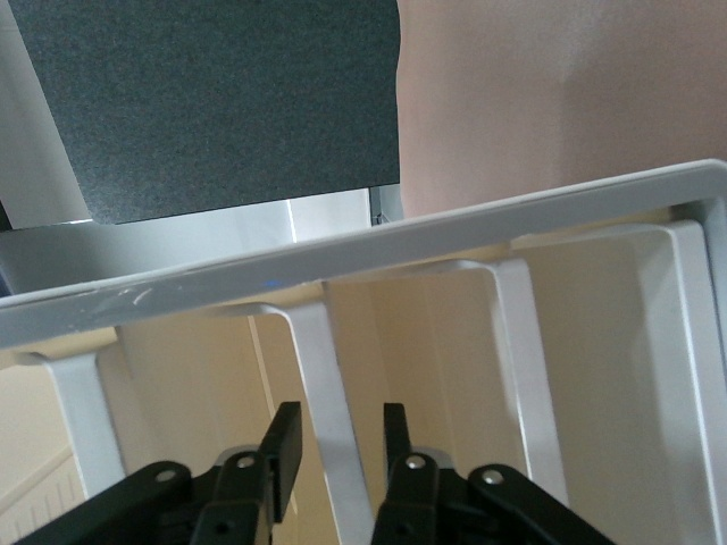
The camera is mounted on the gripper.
How far back from the lens is the point at (512, 279)? Roughly is fine. Tell me briefly.
=> The distance between the lens and the point at (512, 279) is 14 centimetres.
How far back from the lens is the white handle bar at (323, 363)? Roughly is fine. Tell me briefly.
=> The distance between the lens and the white handle bar at (323, 363) is 13 centimetres.
How far back from the lens is the point at (206, 386)? Roughly is fine. Tell me briefly.
=> The distance between the lens and the point at (206, 386) is 18 centimetres.
How far back from the lens is the point at (250, 457)? Roughly is fine. Tell me briefly.
=> The distance between the lens and the point at (250, 457) is 12 centimetres.
How far back from the lens is the point at (533, 84)? Roughly is fine. Tell me briefly.
=> The distance between the lens and the point at (533, 84) is 27 centimetres.
How far back from the lens is the point at (287, 271)? Roughly is fine. Tell me briefly.
=> The distance between the lens and the point at (287, 271) is 12 centimetres.
How far from the camera would you say the point at (197, 400) is? Roughly is fine. Tell me briefly.
=> The point at (197, 400) is at a depth of 17 centimetres.
